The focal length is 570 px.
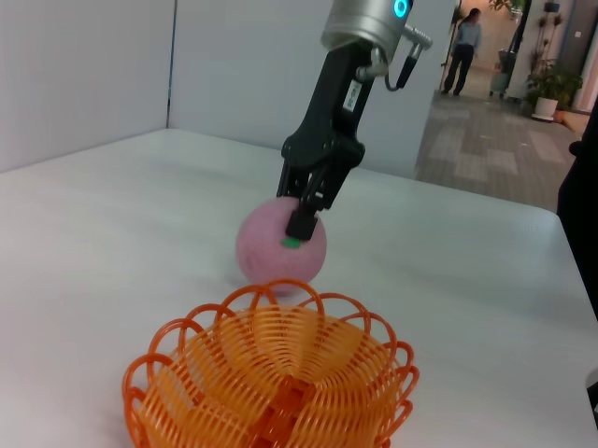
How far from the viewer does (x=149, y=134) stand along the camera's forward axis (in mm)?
850

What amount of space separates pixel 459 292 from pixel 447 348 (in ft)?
0.319

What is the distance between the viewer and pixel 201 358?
1.012 feet

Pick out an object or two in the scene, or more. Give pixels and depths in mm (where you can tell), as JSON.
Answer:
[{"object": "peach", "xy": [266, 257], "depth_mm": 395}, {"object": "open hallway", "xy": [505, 140]}, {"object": "basket", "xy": [271, 373], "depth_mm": 316}]

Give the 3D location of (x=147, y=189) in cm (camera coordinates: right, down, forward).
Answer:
(-16.0, -4.1, 62.8)

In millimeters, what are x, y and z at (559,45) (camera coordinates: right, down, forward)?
(2191, -1497, 4732)

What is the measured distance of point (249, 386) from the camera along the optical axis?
0.304 metres

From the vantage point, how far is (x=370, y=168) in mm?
858

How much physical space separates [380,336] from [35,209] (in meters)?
0.340

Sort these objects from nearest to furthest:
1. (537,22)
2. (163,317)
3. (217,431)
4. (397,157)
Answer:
(217,431), (163,317), (397,157), (537,22)

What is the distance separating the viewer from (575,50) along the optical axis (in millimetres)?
4729

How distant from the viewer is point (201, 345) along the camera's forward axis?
0.312m

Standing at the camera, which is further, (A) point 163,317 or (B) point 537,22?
(B) point 537,22

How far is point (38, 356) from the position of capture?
341 millimetres

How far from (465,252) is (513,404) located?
9.50 inches

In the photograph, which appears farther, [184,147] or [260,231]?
[184,147]

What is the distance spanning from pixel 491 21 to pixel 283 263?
191.81 inches

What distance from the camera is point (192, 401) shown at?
0.941 feet
